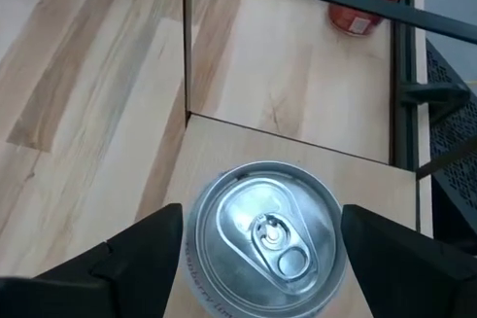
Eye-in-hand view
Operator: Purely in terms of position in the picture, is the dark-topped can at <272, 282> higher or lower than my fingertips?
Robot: lower
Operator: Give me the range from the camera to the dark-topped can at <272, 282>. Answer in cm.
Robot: 12.8 centimeters
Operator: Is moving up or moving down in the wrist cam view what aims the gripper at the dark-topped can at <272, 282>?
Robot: down
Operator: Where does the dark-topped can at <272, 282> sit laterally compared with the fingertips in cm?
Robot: 0.5 centimeters right
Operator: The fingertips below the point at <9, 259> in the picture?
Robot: no
